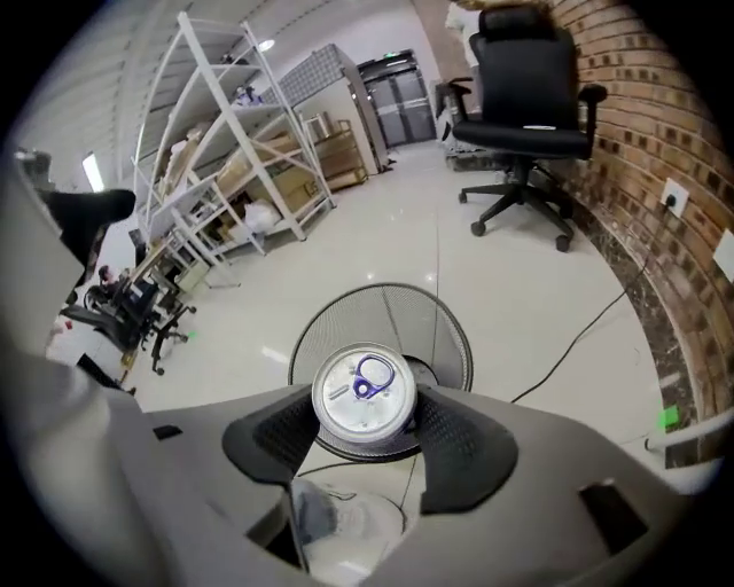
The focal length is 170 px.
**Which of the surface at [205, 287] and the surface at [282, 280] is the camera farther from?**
the surface at [205, 287]

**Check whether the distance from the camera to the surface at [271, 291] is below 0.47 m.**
no

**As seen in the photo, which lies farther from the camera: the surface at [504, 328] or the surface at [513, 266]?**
the surface at [513, 266]

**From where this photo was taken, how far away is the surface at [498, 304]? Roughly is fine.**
0.47 m

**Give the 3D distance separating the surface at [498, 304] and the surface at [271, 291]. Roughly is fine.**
1.05 m

